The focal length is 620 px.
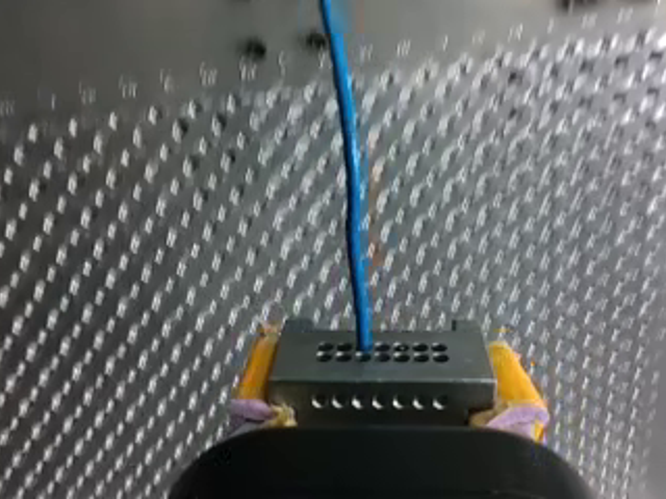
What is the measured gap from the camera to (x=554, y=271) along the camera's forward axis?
1.295 feet

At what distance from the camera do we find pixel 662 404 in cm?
45.9

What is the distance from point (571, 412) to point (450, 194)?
0.210m

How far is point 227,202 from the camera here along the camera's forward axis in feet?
1.159

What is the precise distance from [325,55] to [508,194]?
134 millimetres

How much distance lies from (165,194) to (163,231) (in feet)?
0.074

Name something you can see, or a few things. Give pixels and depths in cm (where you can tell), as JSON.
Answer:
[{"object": "grey connector", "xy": [379, 364]}, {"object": "table", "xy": [88, 258], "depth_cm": 36.1}, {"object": "blue cable", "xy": [352, 188]}]

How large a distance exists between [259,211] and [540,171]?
0.541ft

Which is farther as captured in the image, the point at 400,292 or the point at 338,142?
the point at 400,292

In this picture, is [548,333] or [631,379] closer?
[548,333]

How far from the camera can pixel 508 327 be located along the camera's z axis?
41.2cm

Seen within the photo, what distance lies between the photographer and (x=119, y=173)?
0.341 meters

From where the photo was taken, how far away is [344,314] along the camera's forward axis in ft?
1.294

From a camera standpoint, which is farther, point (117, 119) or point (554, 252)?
point (554, 252)

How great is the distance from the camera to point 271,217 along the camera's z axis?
0.359 m

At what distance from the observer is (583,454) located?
0.476 meters

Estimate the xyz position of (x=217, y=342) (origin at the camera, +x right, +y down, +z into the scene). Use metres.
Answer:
(-0.072, 0.058, 0.395)

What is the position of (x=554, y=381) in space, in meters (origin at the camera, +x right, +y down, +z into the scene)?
(0.159, 0.095, 0.438)
